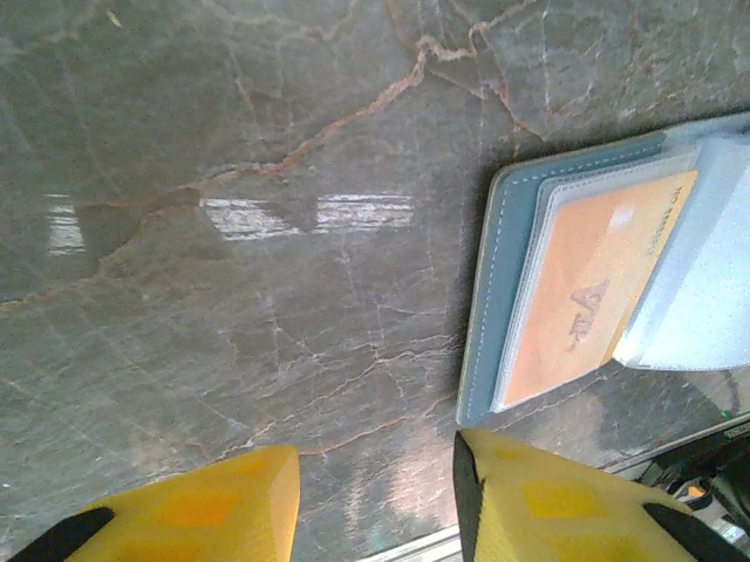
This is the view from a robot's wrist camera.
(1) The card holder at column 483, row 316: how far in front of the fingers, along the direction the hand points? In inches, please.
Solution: approximately 2 inches
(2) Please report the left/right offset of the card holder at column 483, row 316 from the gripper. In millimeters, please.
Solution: right: 33 millimeters
